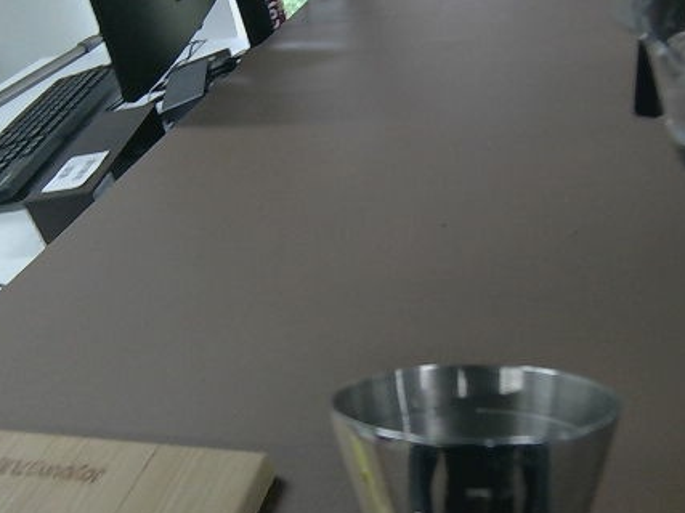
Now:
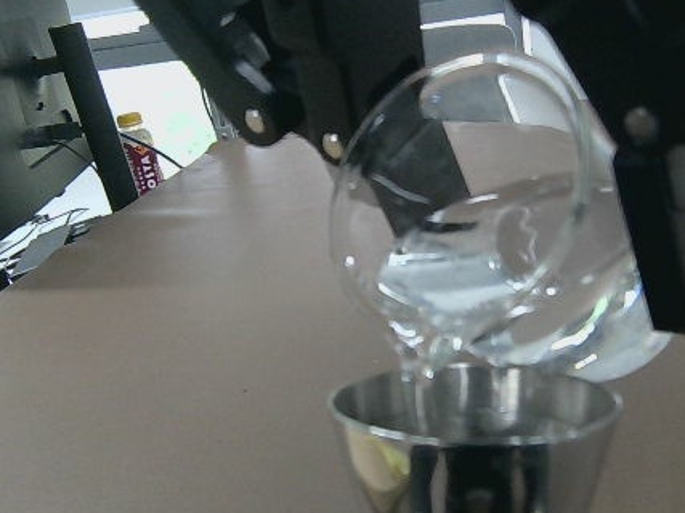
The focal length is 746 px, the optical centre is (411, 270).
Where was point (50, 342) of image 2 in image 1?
[240, 176]
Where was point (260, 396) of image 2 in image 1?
[462, 231]
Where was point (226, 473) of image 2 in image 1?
[451, 301]
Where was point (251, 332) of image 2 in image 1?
[434, 170]
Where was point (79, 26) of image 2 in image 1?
out of view
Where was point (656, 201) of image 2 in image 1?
on the gripper
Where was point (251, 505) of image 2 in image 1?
[483, 329]
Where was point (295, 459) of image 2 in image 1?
[514, 290]
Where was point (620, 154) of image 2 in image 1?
on the gripper
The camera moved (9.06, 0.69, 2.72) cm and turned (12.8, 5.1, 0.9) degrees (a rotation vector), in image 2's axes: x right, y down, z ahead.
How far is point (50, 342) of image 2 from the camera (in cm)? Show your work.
Match in image 1: (240, 176)
Lens distortion: small
With the camera's turn undone = (240, 176) rotated by (-12.8, -5.1, -0.9) degrees = (169, 347)
Shift in x = 169 − 50 = 119 px
Pixels from centre = 169 − 411 = -242 px
Depth = (focal length × move right − pixels from centre × move ahead) / shift = (746 × 9.06 − (-242) × 2.72) / 119 = (6758.76 − (-658.24)) / 119 = 7417 / 119 = 62.3 cm
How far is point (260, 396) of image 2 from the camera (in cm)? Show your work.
Match in image 1: (462, 231)
Lens distortion: small
With the camera's turn undone = (462, 231) rotated by (-12.8, -5.1, -0.9) degrees = (396, 399)
Shift in x = 396 − 260 = 136 px
Pixels from centre = 396 − 411 = -15 px
Depth = (focal length × move right − pixels from centre × move ahead) / shift = (746 × 9.06 − (-15) × 2.72) / 136 = (6758.76 − (-40.8)) / 136 = 6799.56 / 136 = 50.0 cm
